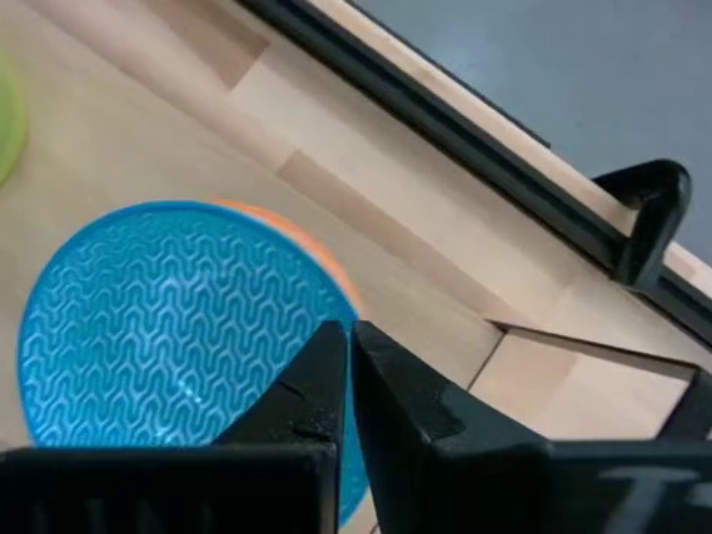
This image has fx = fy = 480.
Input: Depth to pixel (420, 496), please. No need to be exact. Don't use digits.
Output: seven centimetres
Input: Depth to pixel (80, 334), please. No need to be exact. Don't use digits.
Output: fourteen centimetres
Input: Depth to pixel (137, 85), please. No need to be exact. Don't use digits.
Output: twenty-five centimetres
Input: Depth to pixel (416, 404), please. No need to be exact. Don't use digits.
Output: seven centimetres
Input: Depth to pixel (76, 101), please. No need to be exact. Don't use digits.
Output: twenty-five centimetres
